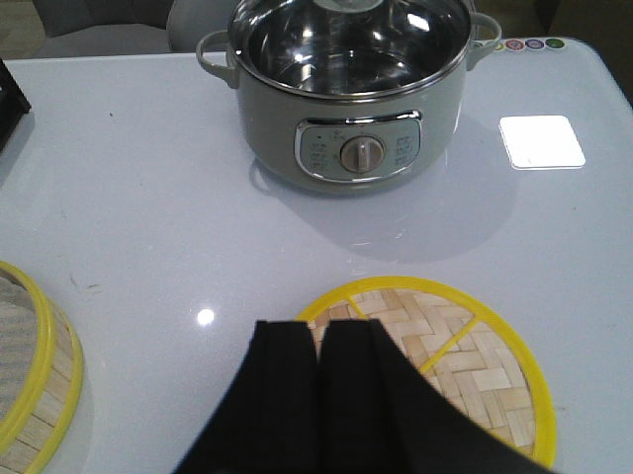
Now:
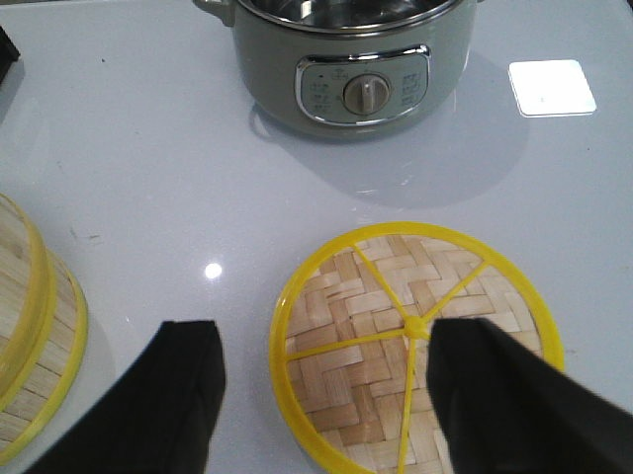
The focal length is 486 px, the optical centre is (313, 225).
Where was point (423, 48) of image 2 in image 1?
[416, 114]
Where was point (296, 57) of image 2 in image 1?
[296, 119]
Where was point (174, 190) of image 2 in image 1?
[174, 240]
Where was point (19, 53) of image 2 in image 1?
[30, 106]
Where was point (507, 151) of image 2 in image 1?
[497, 209]
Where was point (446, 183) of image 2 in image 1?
[438, 238]
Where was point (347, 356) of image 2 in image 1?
hidden
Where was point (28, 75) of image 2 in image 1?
[37, 126]
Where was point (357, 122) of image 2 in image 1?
[353, 180]
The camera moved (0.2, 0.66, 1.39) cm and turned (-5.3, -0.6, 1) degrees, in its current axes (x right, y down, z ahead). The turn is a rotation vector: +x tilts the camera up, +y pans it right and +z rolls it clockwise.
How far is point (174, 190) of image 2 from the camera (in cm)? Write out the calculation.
Same point in image 1: (174, 240)
Lens distortion: small
With the camera's turn undone = (174, 240) rotated by (5.3, 0.6, -1) degrees = (179, 197)
Disparity in y = 197 - 190 = 7 px, too small to triangulate
Estimated depth ≈ 49.6 cm
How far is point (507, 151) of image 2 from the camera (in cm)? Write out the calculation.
Same point in image 1: (497, 209)
Lens distortion: small
With the camera's turn undone = (497, 209) rotated by (5.3, 0.6, -1) degrees = (504, 160)
Disparity in y = 160 - 151 = 9 px, too small to triangulate
Estimated depth ≈ 49.8 cm
